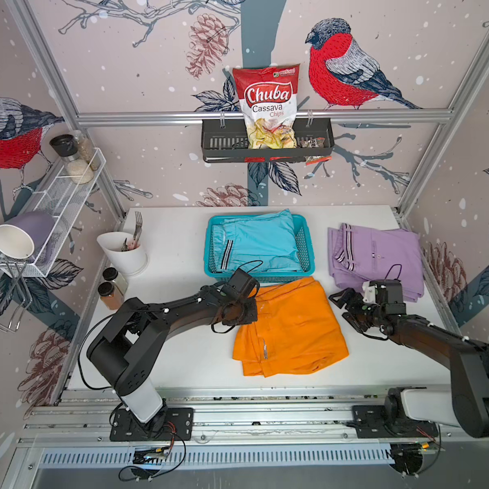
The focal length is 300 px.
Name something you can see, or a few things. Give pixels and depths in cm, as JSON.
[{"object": "folded teal pants", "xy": [265, 242], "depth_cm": 103.1}, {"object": "glass jar on shelf", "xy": [85, 149], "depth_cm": 86.6}, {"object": "black lid spice jar", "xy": [65, 145], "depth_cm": 79.5}, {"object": "teal plastic basket", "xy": [305, 247], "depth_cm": 99.4}, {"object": "white utensil holder cup", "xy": [133, 262], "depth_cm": 99.0}, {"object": "red cassava chips bag", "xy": [267, 95], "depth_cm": 81.5}]
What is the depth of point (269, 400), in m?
0.80
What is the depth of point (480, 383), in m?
0.44
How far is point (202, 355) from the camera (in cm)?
84.9
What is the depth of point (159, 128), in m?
1.01
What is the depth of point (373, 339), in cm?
75.3
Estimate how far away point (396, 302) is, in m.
0.73
